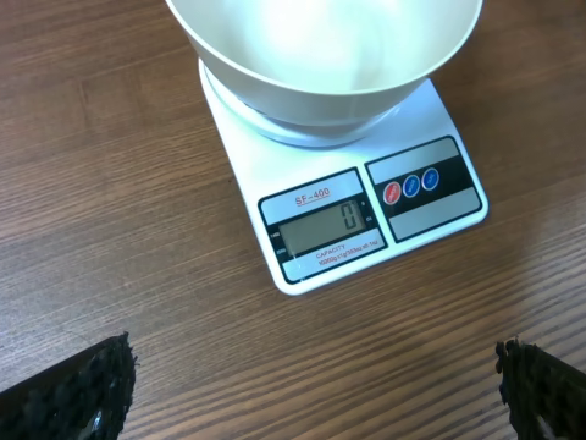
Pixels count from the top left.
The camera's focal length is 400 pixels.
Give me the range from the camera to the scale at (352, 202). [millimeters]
~251 millimeters
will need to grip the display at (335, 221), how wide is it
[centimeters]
~2.0 centimeters
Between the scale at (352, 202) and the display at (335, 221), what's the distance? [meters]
~0.017 meters
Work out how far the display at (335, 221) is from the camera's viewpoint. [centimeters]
~24.7 centimeters
